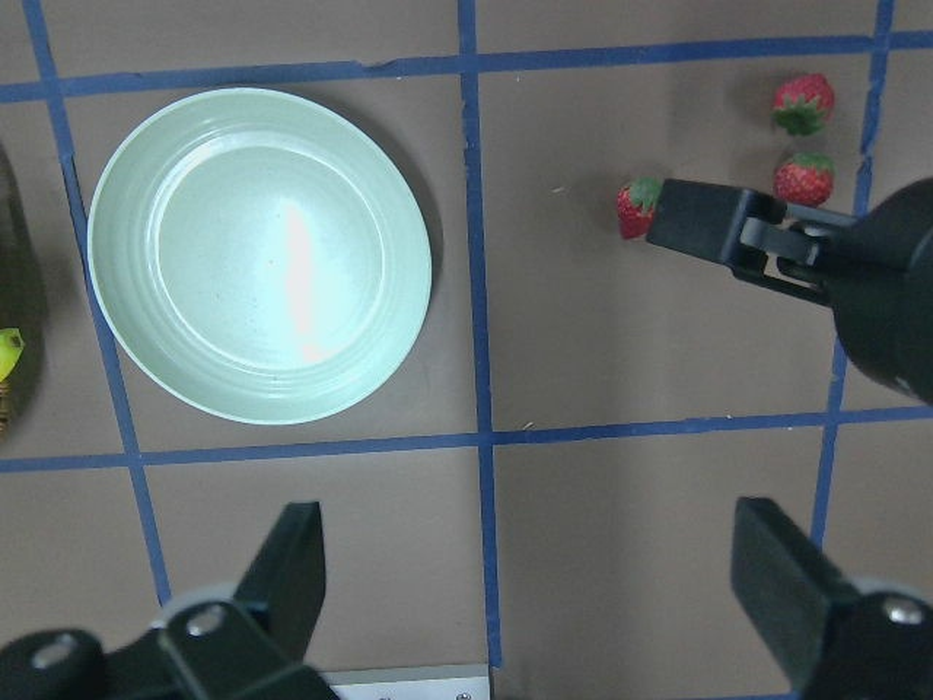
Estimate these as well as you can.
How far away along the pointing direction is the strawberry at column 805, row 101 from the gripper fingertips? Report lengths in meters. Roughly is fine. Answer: Estimated 0.25 m.
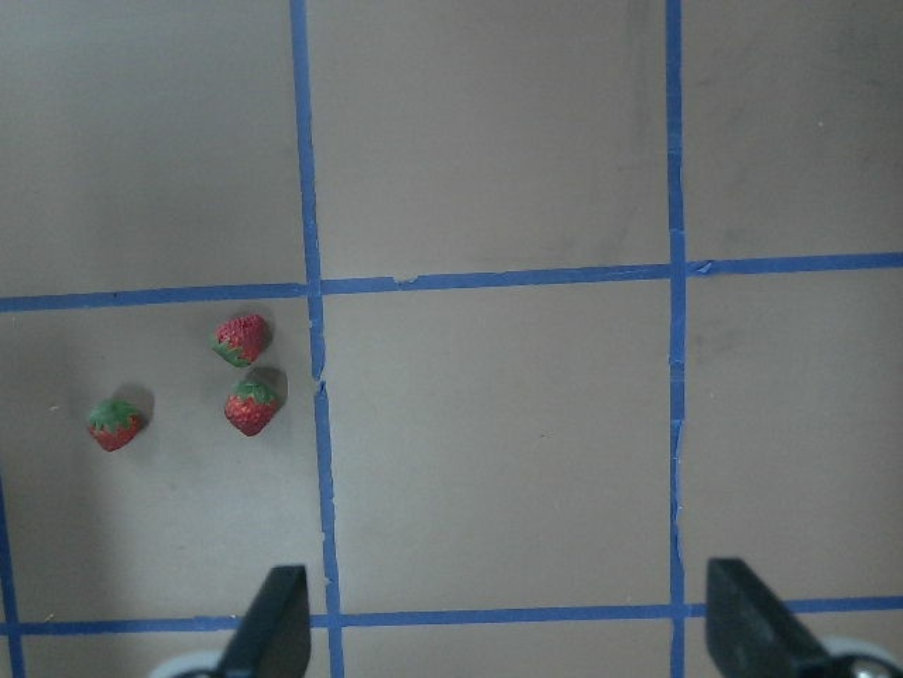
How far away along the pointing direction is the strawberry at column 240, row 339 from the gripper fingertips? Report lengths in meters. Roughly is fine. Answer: Estimated 0.26 m.
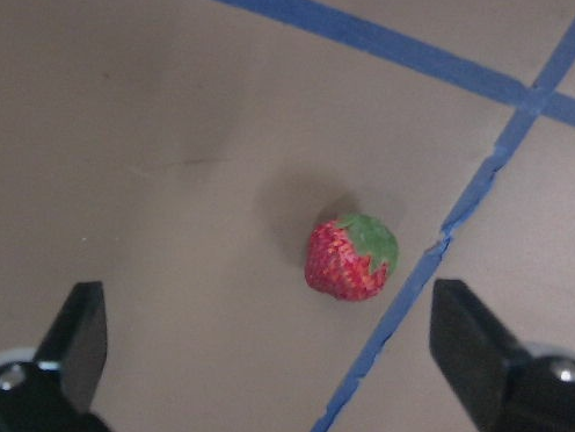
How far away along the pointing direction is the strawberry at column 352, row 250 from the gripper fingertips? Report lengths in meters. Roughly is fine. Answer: Estimated 0.03 m.
